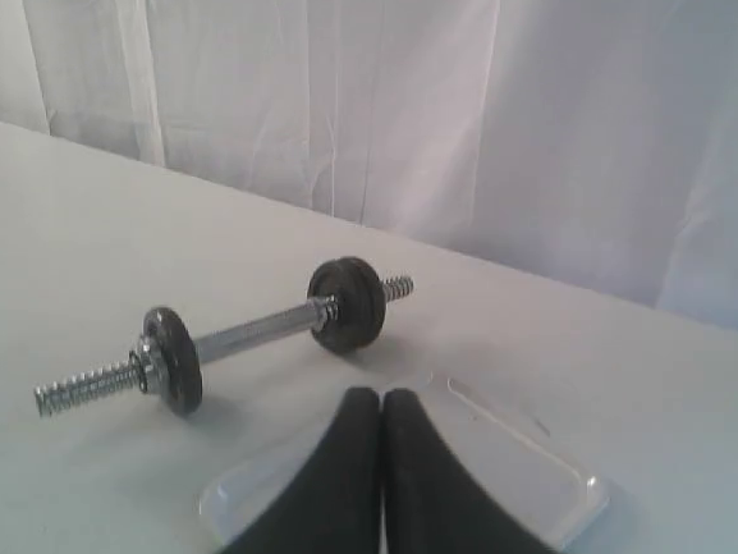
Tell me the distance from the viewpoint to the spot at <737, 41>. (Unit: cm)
59.0 cm
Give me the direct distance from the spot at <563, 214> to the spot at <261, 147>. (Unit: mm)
431 mm
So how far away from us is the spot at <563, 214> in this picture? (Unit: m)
0.739 m
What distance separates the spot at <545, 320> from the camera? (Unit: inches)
27.1 in
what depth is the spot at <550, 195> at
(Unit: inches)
29.0 in
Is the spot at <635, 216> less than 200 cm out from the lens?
yes
